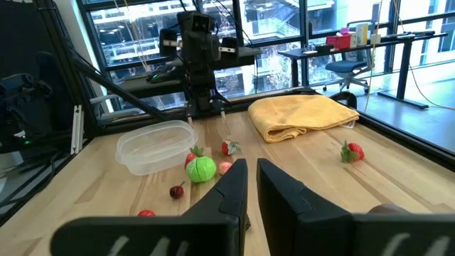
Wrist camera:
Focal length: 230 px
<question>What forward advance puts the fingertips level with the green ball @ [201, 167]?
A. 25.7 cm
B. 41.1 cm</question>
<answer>A</answer>
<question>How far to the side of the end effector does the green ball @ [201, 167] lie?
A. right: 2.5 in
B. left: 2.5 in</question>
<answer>B</answer>
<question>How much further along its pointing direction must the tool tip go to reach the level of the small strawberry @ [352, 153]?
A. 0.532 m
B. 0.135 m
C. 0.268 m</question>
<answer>C</answer>
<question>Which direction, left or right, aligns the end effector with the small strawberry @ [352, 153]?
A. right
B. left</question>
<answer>A</answer>
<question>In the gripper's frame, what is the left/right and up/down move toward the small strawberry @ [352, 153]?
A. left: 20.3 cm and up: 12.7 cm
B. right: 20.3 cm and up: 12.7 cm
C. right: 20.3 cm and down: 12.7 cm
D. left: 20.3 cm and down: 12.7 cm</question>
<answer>C</answer>
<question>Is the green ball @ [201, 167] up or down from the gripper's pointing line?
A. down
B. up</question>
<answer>A</answer>
